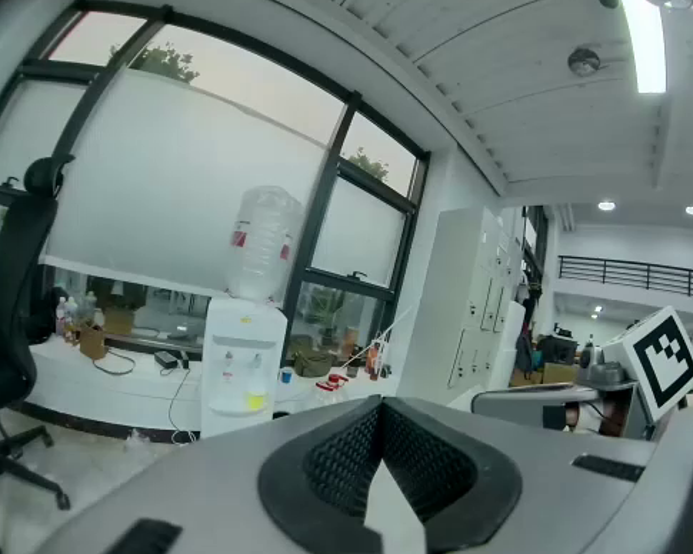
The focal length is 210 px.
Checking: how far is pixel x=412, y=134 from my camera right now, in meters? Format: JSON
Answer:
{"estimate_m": 1.934}
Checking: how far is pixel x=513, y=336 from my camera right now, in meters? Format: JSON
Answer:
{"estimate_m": 1.870}
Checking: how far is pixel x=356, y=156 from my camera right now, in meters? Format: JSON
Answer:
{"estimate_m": 1.741}
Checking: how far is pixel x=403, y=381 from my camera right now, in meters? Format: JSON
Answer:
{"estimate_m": 1.606}
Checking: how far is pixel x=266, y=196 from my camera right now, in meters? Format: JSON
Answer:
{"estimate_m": 0.826}
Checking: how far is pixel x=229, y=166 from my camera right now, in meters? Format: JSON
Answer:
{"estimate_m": 1.254}
